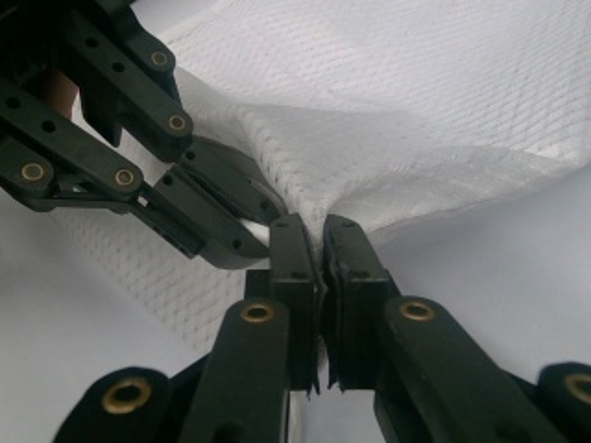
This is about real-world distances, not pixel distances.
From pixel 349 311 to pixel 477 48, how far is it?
191 millimetres

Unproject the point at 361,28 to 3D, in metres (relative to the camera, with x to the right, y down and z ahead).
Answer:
(0.040, -0.118, 0.247)

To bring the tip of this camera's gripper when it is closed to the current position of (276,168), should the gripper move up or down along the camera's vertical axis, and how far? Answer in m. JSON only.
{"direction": "up", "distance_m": 0.026}

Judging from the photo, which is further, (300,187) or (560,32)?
(560,32)

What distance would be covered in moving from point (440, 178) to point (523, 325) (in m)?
0.061

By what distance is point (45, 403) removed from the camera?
0.167m

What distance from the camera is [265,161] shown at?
13.9cm

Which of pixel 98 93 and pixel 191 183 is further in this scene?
pixel 98 93

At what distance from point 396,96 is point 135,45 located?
0.131m

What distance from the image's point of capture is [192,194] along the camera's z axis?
0.110 meters

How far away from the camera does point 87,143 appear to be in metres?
0.113

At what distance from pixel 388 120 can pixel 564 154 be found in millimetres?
73

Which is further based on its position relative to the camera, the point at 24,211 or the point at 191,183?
the point at 24,211

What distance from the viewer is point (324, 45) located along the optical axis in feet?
0.813

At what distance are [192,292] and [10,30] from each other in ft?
0.371

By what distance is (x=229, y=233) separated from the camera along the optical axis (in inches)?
4.23

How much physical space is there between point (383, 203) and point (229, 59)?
0.172 metres

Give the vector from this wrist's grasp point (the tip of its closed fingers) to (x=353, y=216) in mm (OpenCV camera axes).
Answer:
(16, -10, 20)

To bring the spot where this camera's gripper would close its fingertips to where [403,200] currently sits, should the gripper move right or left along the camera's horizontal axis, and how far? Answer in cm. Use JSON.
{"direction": "right", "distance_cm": 3.6}

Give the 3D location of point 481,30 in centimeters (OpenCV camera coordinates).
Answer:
(9.8, -10.1, 21.6)

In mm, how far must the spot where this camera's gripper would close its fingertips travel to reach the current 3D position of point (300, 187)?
20

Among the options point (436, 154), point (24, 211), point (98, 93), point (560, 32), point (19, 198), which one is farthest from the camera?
point (24, 211)

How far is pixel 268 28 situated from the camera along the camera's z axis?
270mm

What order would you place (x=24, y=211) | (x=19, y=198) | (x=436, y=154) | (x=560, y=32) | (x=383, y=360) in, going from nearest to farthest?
(x=383, y=360)
(x=19, y=198)
(x=436, y=154)
(x=560, y=32)
(x=24, y=211)

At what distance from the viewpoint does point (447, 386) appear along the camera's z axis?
0.053m

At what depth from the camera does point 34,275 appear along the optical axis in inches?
8.01

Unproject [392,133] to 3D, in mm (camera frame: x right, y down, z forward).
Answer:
(43, -39, 182)
